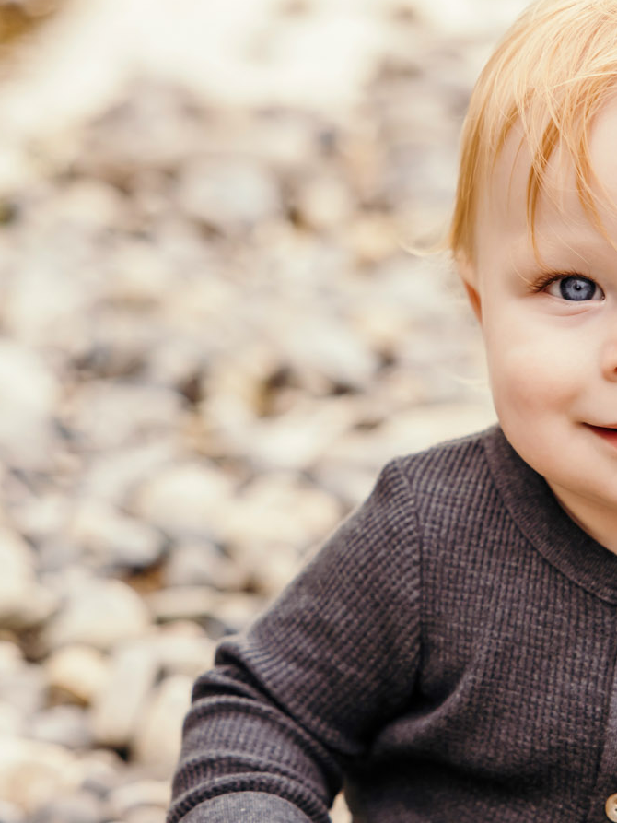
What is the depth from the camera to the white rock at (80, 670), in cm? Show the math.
Edges: (47, 657), (105, 684)
True size across the view ≈ 10.1 cm
Size in the image = √((105 - 47)² + (684 - 657)²) = 64 px
Focal length ≈ 1590 px
Distance from the camera = focal length · true size / size in the image = 1590 · 10.1 / 64 = 250.9 cm
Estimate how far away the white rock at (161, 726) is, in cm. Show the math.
Edges: (175, 673), (153, 778)
True size across the view ≈ 15.4 cm
Size in the image = √((175 - 153)² + (778 - 673)²) = 107 px
Distance from the camera = focal length · true size / size in the image = 1590 · 15.4 / 107 = 228.8 cm
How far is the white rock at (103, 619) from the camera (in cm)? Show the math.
Edges: (47, 623), (150, 626)
True size across the view ≈ 16.9 cm
Size in the image = √((150 - 47)² + (626 - 623)²) = 103 px
Distance from the camera = focal length · true size / size in the image = 1590 · 16.9 / 103 = 260.9 cm
